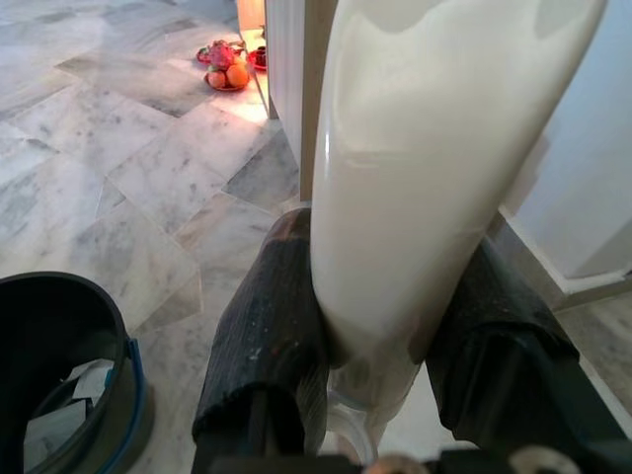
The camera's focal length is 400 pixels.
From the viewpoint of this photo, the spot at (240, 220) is 1008 millimeters away.
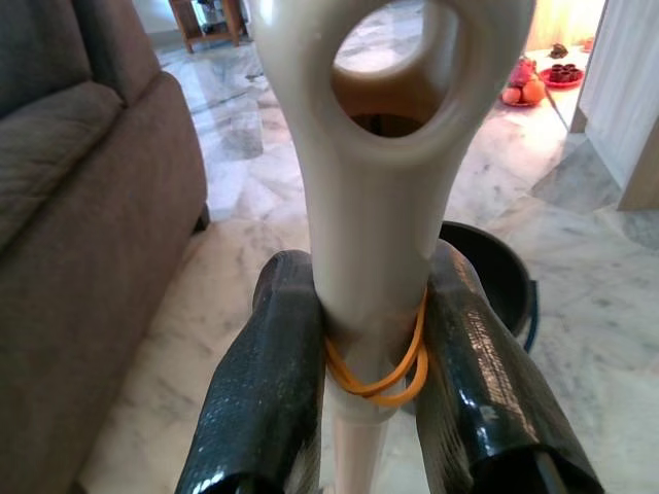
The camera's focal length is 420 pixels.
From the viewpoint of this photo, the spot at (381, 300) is 70 millimeters away.
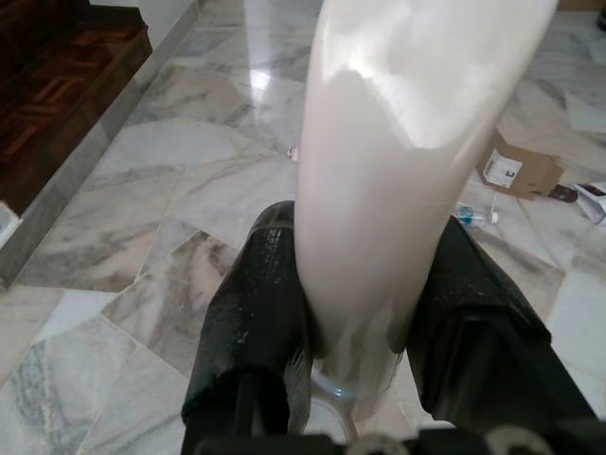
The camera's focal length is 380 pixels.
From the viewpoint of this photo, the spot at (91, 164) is 1200 millimeters away.
